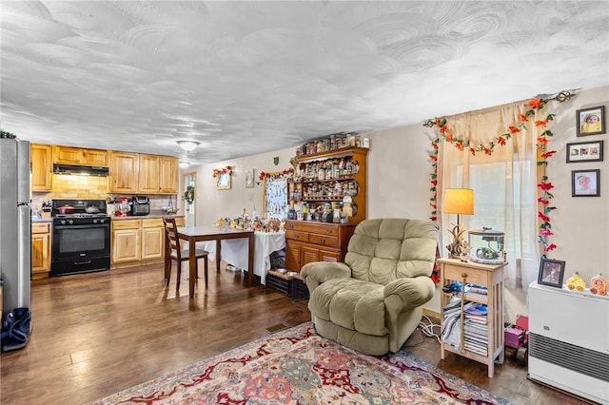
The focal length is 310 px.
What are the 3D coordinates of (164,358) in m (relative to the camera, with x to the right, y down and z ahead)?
(-1.13, 1.26, 2.47)

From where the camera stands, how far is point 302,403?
6.37 ft

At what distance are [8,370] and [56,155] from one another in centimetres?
412

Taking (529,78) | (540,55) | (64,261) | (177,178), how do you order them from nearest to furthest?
(540,55) → (529,78) → (64,261) → (177,178)

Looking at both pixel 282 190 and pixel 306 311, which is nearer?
pixel 306 311

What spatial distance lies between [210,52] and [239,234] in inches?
113

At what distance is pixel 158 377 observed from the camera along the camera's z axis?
2207 millimetres

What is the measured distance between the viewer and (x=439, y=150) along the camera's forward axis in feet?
10.8

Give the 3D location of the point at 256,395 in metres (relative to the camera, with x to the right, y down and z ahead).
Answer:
(-0.31, 1.26, 2.01)

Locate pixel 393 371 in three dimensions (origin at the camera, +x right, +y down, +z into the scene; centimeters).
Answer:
(67, 127, 231)

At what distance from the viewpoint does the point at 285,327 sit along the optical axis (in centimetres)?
310

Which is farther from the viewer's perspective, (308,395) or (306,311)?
(306,311)

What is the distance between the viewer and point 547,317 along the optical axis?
2199mm

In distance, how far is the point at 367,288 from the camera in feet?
9.40

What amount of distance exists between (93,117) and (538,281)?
455cm

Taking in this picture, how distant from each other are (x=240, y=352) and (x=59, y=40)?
2.50 metres

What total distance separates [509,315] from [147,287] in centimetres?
444

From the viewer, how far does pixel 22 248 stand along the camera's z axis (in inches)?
111

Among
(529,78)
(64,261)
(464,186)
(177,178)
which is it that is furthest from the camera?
(177,178)

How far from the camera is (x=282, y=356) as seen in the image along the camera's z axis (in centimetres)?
250

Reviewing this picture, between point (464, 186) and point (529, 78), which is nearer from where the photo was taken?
point (529, 78)

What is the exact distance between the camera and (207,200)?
7.73 m

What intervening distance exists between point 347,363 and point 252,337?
3.09 ft
